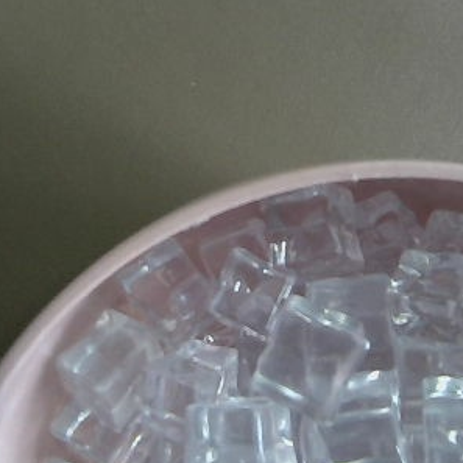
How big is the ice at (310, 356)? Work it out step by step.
True span ~ 2.8 cm
Edge pixels: (289, 405), (330, 311)
Span in the image = sqrt((330 - 289)**2 + (405 - 311)**2) = 103 px
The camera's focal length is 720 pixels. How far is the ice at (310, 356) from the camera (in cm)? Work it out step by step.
Depth = focal length * true span / span in the image = 720 * 2.8 / 103 = 19.6 cm
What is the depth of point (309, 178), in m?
0.15
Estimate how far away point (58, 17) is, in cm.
23.5
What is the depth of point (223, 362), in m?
0.20
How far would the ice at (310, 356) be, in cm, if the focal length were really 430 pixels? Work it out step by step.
Depth = focal length * true span / span in the image = 430 * 2.8 / 103 = 11.7 cm
